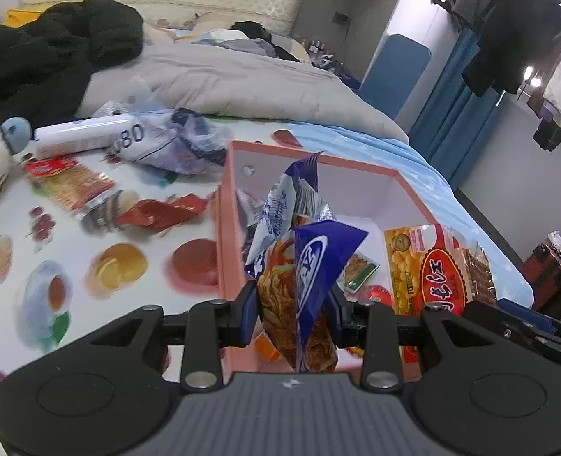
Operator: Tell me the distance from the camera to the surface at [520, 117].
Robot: 1.573 m
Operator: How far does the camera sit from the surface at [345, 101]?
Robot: 0.918 m
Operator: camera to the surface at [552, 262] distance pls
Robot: 1.107 m
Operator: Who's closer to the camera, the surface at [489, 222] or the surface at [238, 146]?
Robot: the surface at [238, 146]
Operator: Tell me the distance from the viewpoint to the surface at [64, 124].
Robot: 0.441 m
